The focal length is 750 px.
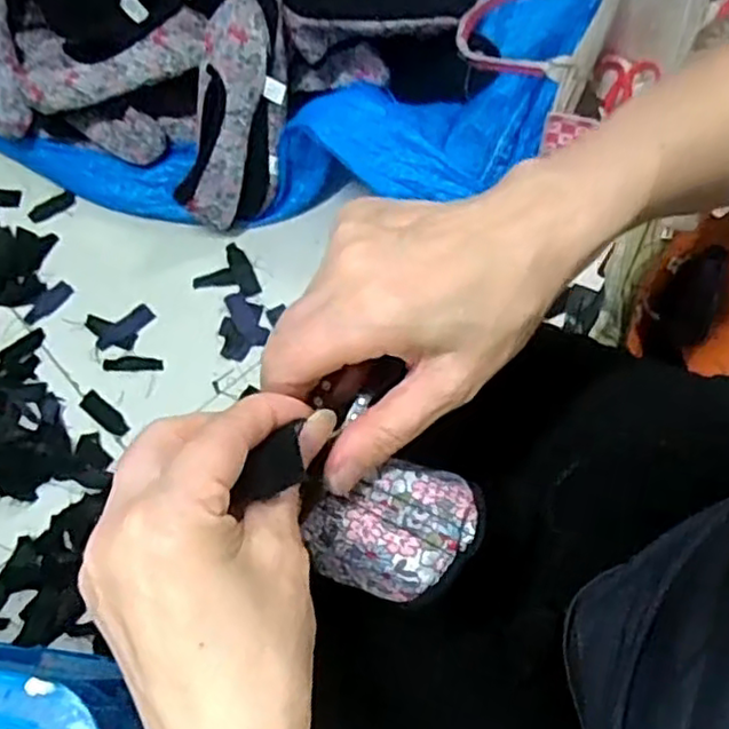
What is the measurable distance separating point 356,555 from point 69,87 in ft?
2.946

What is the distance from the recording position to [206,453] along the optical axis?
22.1 cm

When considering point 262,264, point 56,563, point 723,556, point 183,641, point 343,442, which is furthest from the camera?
point 262,264

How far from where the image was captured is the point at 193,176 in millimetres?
957

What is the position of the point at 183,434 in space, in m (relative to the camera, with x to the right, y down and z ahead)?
(-0.059, 0.024, 0.246)

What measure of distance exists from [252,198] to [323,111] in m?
0.144

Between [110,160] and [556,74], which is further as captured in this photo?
[110,160]

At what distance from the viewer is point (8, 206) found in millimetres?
1081

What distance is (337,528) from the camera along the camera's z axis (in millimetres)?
287

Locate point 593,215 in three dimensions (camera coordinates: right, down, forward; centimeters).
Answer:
(8.5, -5.4, 28.6)

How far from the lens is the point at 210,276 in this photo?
101.2 centimetres

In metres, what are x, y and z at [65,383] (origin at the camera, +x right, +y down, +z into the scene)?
(-0.374, 0.029, 0.955)

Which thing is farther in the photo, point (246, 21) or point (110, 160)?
point (110, 160)

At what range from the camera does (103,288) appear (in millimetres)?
1012

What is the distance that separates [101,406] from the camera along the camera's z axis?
939 millimetres

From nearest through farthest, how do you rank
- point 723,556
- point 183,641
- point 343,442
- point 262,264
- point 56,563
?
point 183,641 → point 343,442 → point 723,556 → point 56,563 → point 262,264

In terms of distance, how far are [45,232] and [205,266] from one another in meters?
0.227

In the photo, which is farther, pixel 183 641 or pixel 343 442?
pixel 343 442

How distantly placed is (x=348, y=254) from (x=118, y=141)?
868 mm

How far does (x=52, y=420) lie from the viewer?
940 millimetres

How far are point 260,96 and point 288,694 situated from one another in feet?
2.803

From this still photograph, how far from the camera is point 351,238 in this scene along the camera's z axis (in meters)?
0.273

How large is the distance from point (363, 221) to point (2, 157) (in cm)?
98.5
